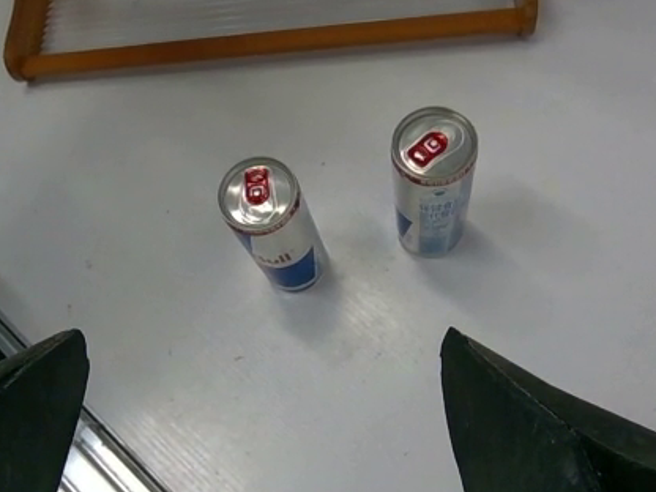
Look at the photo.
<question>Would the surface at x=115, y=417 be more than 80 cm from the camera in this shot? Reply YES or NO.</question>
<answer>NO</answer>
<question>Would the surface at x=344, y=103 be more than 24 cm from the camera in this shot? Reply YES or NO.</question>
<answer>YES</answer>
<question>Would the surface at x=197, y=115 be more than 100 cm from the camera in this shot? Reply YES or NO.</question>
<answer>NO</answer>
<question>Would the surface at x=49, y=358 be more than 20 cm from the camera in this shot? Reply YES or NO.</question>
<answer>NO</answer>
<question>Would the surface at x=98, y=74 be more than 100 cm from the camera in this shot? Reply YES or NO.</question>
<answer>NO</answer>
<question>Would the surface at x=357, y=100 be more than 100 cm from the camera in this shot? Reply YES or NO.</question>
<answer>NO</answer>
